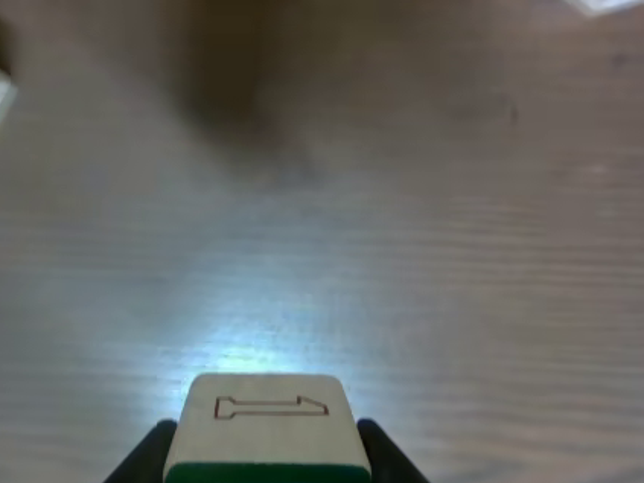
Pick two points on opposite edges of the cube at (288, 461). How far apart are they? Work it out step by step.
Actual size ≈ 2.9 cm
Opposite edges: (168, 461), (367, 461)
Apparent size = 367 - 168 = 199 px
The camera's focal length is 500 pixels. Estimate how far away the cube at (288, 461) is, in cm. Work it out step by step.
Distance from the camera = focal length · actual size / apparent size = 500 · 2.9 / 199 = 7.3 cm
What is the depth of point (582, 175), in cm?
17.8
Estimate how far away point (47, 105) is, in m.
0.163
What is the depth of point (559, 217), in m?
0.182
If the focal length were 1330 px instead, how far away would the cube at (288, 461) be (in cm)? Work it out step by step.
Distance from the camera = focal length · actual size / apparent size = 1330 · 2.9 / 199 = 19.4 cm
